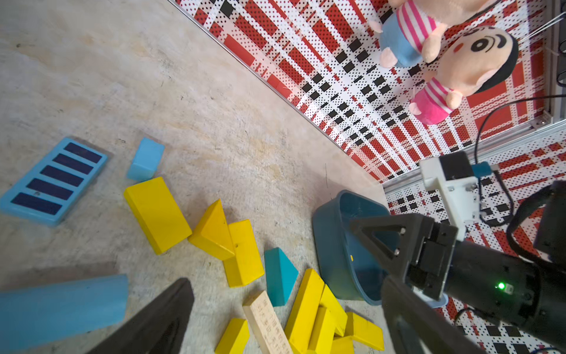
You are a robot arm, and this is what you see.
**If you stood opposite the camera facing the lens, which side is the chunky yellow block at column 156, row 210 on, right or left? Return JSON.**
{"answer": "right"}

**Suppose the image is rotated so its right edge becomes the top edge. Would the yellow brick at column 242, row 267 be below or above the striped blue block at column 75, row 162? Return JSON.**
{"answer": "above"}

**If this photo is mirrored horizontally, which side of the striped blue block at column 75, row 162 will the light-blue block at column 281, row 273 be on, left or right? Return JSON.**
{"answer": "left"}

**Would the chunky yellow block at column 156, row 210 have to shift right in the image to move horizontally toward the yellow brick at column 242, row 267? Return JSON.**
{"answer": "yes"}

